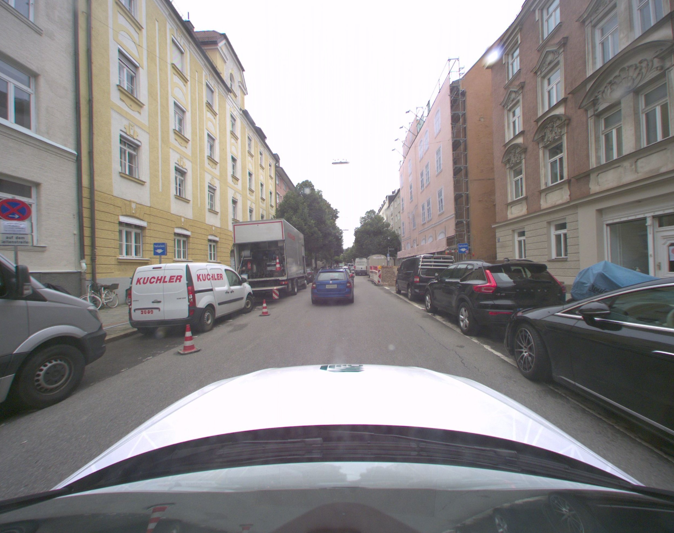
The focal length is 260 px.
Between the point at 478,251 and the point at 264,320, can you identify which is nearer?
the point at 264,320

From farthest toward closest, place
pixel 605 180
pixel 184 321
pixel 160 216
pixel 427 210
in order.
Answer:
pixel 427 210, pixel 160 216, pixel 605 180, pixel 184 321

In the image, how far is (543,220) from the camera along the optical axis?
12.5m

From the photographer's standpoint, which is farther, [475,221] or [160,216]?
[475,221]

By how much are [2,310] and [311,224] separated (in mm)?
27065

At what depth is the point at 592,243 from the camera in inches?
394

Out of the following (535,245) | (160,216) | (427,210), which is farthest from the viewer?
(427,210)

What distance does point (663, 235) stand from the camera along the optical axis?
317 inches

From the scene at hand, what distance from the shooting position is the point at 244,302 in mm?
9047

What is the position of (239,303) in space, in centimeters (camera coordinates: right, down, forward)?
(-319, 119, 867)

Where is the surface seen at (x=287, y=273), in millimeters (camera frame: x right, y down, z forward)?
(-2414, 355, 12777)

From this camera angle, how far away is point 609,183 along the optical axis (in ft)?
30.3

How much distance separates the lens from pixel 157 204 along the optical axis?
13.8m

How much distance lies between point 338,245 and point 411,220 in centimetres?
1554

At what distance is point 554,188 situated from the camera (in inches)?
462

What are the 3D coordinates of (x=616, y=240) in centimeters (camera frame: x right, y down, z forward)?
(1037, -96, 975)

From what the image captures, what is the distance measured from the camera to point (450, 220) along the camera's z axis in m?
20.5

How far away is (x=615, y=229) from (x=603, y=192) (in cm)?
156

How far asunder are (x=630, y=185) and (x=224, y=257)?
22.4m

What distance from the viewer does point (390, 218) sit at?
5783cm

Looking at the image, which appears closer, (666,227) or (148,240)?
(666,227)

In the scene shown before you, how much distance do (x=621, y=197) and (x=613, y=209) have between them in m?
0.65

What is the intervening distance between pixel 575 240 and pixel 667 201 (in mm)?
3124
